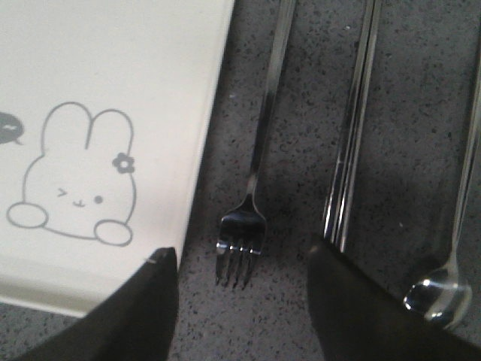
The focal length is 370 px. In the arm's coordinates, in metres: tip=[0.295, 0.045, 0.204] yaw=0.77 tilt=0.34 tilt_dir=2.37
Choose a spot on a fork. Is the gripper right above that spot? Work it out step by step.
Fork: at (243, 231)
Where the gripper would land: (247, 227)
Error right in the picture ≈ -0.003 m
Error up in the picture ≈ -0.001 m
Picture right, in the arm's axes = (cos(yaw), sin(yaw)) = (cos(0.77), sin(0.77)) = (0.718, 0.696)
Picture up, in the arm's axes = (-sin(yaw), cos(yaw)) = (-0.696, 0.718)
Move = error right * picture right + error up * picture up = -0.003 * (0.718, 0.696) + (-0.001) * (-0.696, 0.718) = (-0.001, -0.003) m
Target = tip + move = (0.295, 0.045) + (-0.001, -0.003) = (0.294, 0.042) m
Length of the move = sqrt((-0.001)^2 + (-0.003)^2) = 0.003 m
Lined up (within 0.02 m)? 0.003 < 0.02, so yes
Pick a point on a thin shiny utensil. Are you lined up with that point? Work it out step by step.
Thin shiny utensil: at (336, 210)
Where the gripper would land: (247, 227)
Error right in the picture ≈ 0.050 m
Error up in the picture ≈ 0.009 m
Picture right, in the arm's axes = (cos(yaw), sin(yaw)) = (cos(0.77), sin(0.77)) = (0.718, 0.696)
Picture up, in the arm's axes = (-sin(yaw), cos(yaw)) = (-0.696, 0.718)
Move = error right * picture right + error up * picture up = 0.050 * (0.718, 0.696) + 0.009 * (-0.696, 0.718) = (0.030, 0.041) m
Target = tip + move = (0.295, 0.045) + (0.030, 0.041) = (0.325, 0.086) m
Length of the move = sqrt(0.030^2 + 0.041^2) = 0.051 m
Lined up (within 0.02 m)? 0.051 >= 0.02, so no
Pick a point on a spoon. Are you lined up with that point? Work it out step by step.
Spoon: at (441, 295)
Where the gripper would land: (247, 227)
Error right in the picture ≈ 0.109 m
Error up in the picture ≈ -0.041 m
Picture right, in the arm's axes = (cos(yaw), sin(yaw)) = (cos(0.77), sin(0.77)) = (0.718, 0.696)
Picture up, in the arm's axes = (-sin(yaw), cos(yaw)) = (-0.696, 0.718)
Move = error right * picture right + error up * picture up = 0.109 * (0.718, 0.696) + (-0.041) * (-0.696, 0.718) = (0.107, 0.046) m
Target = tip + move = (0.295, 0.045) + (0.107, 0.046) = (0.402, 0.091) m
Length of the move = sqrt(0.107^2 + 0.046^2) = 0.116 m
Lined up (within 0.02 m)? 0.116 >= 0.02, so no
